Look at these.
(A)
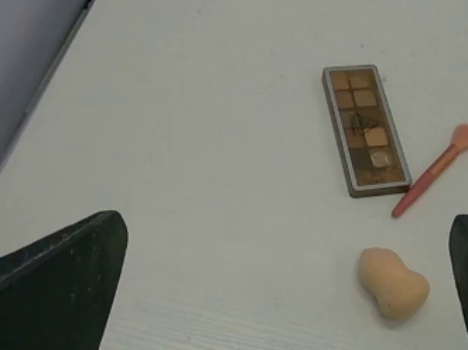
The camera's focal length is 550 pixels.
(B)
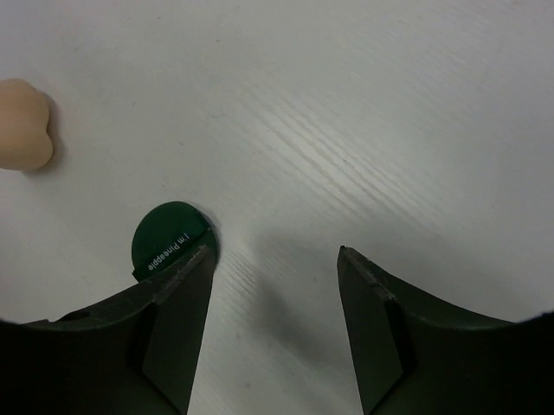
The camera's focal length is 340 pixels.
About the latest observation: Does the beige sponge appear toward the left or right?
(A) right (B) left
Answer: B
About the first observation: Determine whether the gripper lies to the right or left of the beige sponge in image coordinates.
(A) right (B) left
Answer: B
